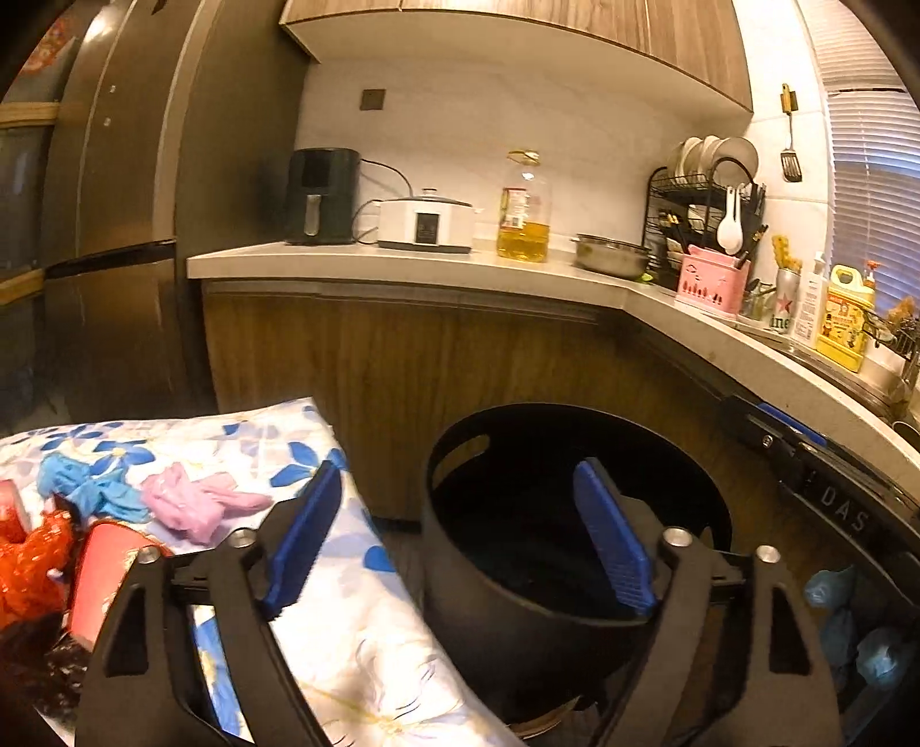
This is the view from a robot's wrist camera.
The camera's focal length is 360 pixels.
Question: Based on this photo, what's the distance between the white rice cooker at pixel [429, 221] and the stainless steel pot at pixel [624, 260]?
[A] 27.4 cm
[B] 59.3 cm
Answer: B

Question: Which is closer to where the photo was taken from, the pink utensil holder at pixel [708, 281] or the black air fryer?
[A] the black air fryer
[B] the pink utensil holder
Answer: B

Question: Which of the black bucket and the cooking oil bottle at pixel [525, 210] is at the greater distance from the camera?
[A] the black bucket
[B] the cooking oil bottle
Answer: B

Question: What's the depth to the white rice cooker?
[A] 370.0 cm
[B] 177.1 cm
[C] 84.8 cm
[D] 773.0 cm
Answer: C

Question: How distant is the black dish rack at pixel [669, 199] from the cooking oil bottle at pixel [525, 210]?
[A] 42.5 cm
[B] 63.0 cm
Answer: B

